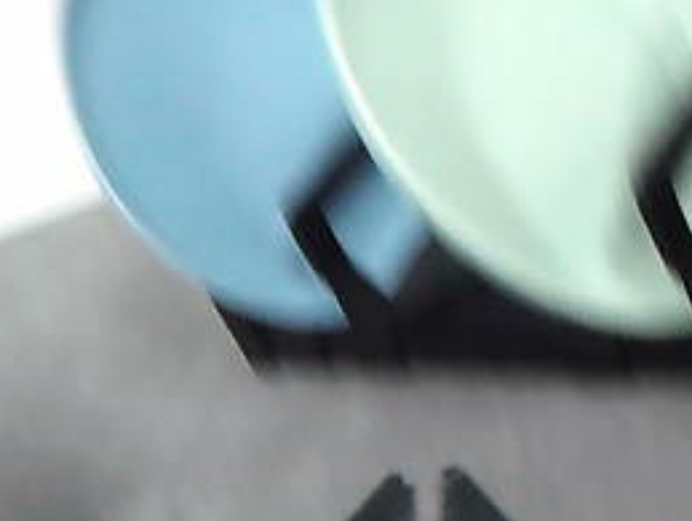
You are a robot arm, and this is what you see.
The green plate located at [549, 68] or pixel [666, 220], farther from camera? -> The green plate located at [549, 68]
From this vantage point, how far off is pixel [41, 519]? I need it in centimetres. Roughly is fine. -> ~51cm
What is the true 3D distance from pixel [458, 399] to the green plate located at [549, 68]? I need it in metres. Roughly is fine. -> ~0.13m
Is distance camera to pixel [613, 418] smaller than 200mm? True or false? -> False
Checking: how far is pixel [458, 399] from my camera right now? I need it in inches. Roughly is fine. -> ~17in
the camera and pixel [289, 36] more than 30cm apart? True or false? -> True
